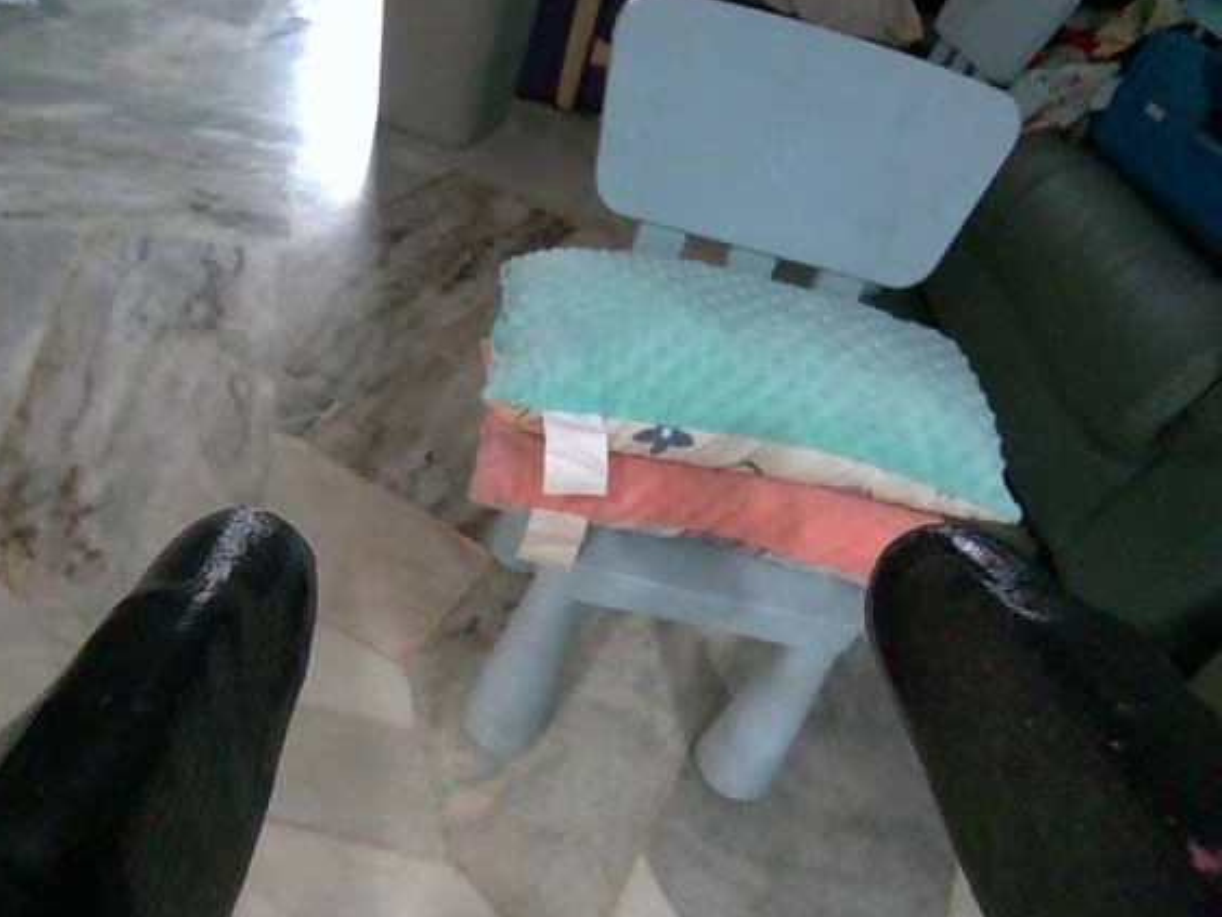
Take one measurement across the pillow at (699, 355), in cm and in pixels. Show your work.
True size ≈ 42.0 cm
Opposite edges: (500, 309), (994, 424)
Size in the image = √((994 − 500)² + (424 − 309)²) = 507 px
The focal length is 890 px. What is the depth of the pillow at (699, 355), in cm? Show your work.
Depth = focal length × true size ÷ size in the image = 890 × 42.0 ÷ 507 = 73.7 cm
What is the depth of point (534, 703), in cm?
88.0
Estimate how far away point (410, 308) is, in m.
1.441
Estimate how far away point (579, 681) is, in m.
1.007
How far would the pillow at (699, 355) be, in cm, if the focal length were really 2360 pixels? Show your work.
Depth = focal length × true size ÷ size in the image = 2360 × 42.0 ÷ 507 = 195.5 cm
